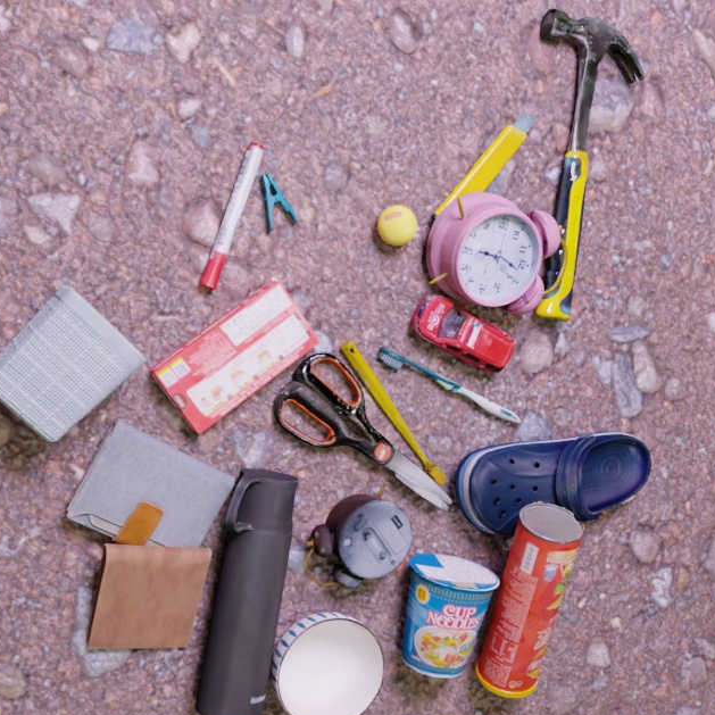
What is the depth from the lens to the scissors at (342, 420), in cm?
108.2
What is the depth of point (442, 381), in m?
1.114
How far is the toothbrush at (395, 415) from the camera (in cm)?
109.7
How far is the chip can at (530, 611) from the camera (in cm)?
112.3
